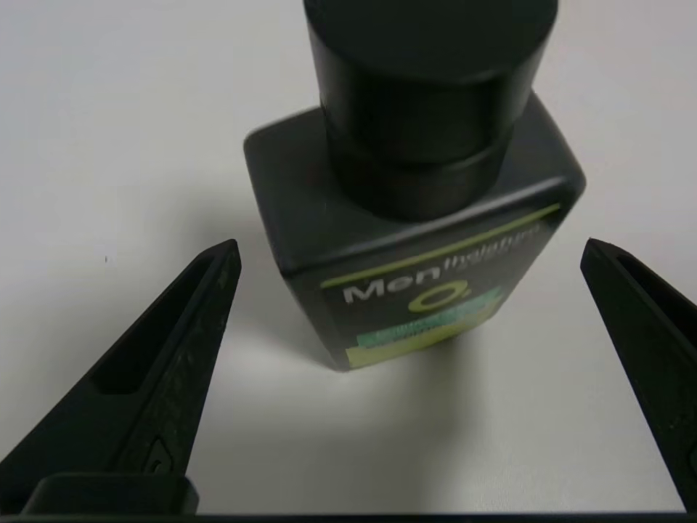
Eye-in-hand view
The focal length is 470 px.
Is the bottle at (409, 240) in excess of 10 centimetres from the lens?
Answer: No
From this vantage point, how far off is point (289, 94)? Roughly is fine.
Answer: 23 centimetres
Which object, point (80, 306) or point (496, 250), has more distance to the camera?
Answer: Point (80, 306)
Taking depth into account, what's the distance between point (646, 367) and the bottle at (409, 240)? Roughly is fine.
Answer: 6 centimetres
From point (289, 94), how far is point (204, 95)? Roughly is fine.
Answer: 4 centimetres
